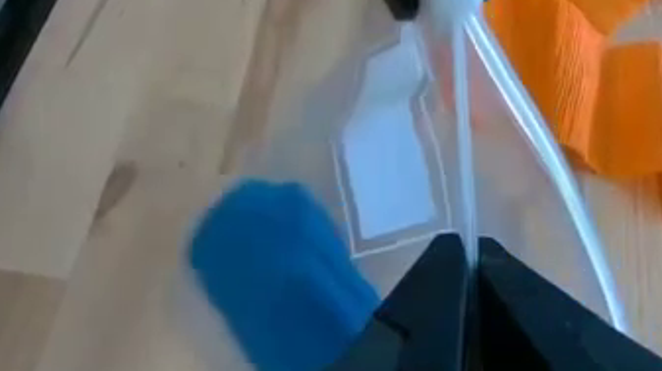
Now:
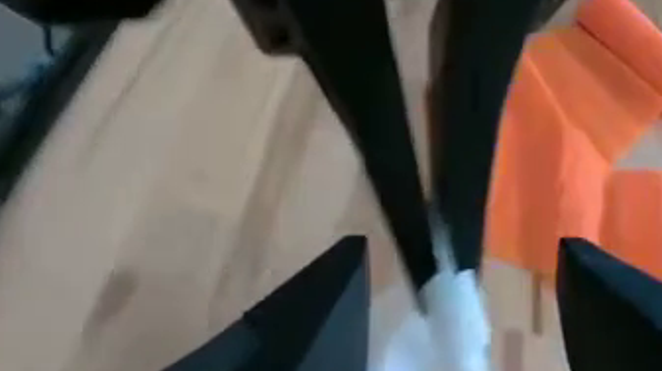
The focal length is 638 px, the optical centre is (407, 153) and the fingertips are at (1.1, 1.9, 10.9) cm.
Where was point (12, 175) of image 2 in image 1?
[4, 79]
